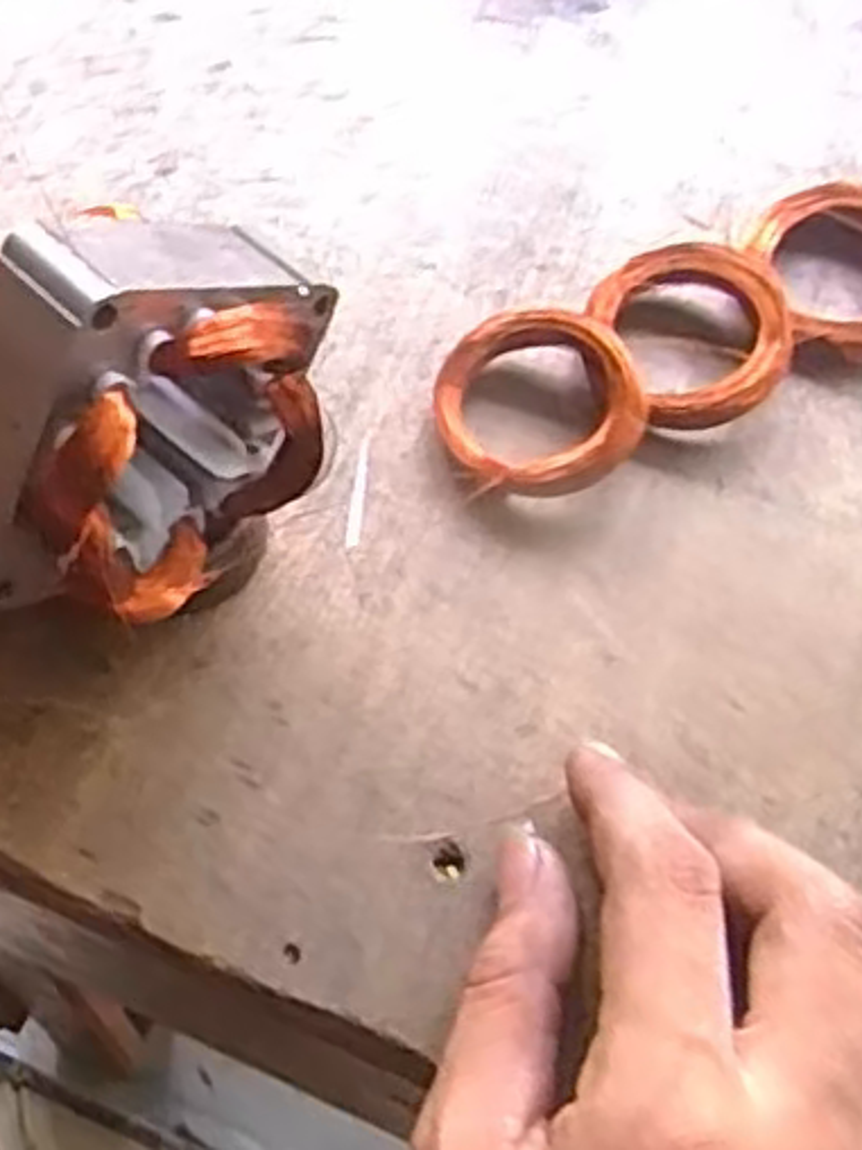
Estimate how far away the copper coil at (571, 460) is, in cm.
32.7
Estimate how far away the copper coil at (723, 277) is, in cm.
33.8
